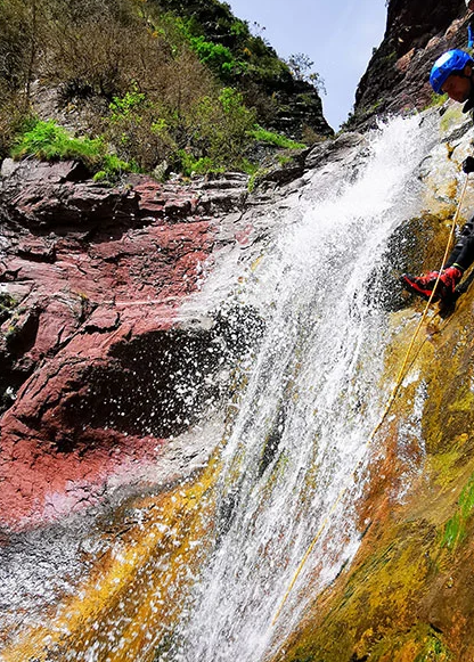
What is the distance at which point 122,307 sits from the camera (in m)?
6.71

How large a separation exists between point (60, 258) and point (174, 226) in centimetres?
178

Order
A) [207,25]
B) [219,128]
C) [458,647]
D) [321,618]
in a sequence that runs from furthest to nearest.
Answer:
[207,25] → [219,128] → [321,618] → [458,647]

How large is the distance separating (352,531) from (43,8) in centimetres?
1423

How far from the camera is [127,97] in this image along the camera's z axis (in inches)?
437

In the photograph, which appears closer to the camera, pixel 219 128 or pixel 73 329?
pixel 73 329

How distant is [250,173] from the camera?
390 inches

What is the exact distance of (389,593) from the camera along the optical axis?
8.13ft

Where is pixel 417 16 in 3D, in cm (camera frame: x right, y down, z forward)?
(688, -1183, 1938)

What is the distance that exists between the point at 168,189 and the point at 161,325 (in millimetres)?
3077

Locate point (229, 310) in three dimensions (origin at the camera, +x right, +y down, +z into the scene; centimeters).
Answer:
(-8, -25, 663)

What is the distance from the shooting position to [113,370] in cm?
611

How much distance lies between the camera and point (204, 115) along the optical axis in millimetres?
11624

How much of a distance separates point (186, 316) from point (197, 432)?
1554 mm

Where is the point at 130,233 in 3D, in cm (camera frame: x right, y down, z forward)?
(-160, -146, 777)

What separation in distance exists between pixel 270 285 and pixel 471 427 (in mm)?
3962

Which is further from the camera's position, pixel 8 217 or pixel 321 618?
pixel 8 217

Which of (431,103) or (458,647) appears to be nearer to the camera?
(458,647)

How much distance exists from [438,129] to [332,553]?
7541mm

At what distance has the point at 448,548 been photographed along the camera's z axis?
232cm

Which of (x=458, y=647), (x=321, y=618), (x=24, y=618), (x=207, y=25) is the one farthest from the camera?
(x=207, y=25)

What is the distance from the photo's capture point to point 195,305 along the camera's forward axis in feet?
22.2

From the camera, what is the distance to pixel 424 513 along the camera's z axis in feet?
9.48
